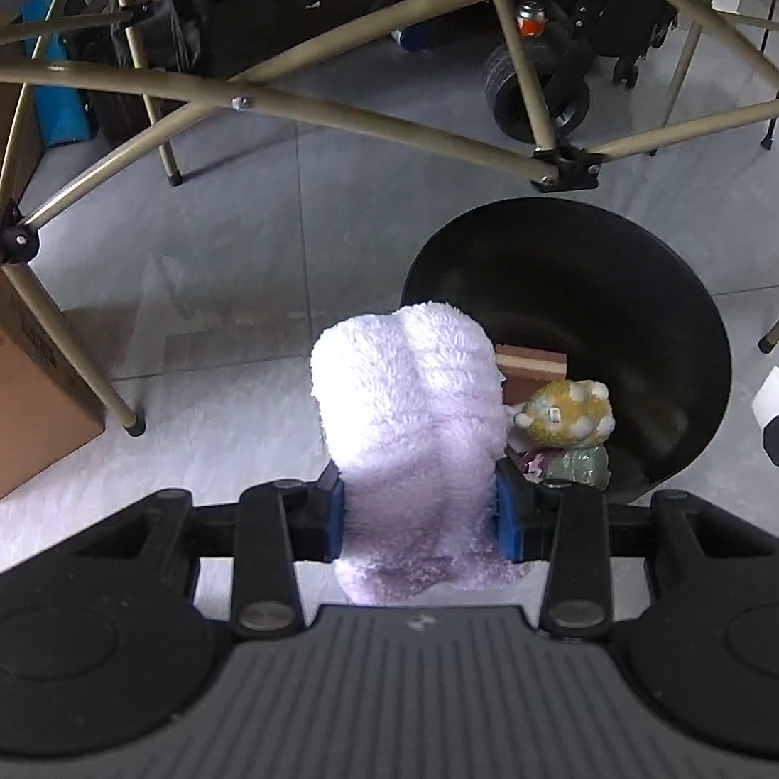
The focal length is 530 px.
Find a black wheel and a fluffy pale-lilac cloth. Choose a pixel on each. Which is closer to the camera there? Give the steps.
Black wheel: pixel (504, 97), depth ≈ 77.0 cm
Fluffy pale-lilac cloth: pixel (405, 386), depth ≈ 13.8 cm
Comparison: 13.8 < 77.0
Closer: fluffy pale-lilac cloth
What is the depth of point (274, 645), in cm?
5.3
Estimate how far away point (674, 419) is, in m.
0.35
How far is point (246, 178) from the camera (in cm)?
76.9
